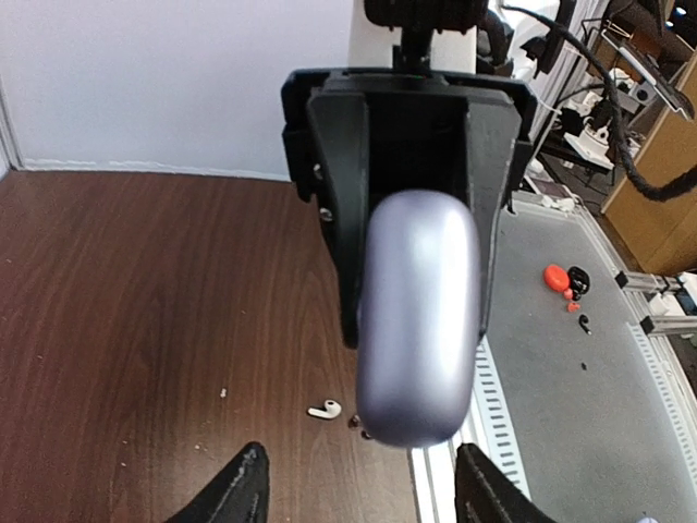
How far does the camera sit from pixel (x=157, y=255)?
about 42.7 centimeters
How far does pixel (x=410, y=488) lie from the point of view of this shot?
about 30.8 centimeters
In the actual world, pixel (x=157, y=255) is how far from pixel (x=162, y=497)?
about 29.5 centimeters
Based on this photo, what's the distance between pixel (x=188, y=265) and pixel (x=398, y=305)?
about 41.5 centimeters
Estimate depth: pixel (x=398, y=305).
about 7.7 centimeters
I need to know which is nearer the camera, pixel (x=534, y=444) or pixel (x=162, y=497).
pixel (x=162, y=497)
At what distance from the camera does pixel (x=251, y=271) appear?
about 44.3 centimeters
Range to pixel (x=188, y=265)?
about 42.8 centimeters
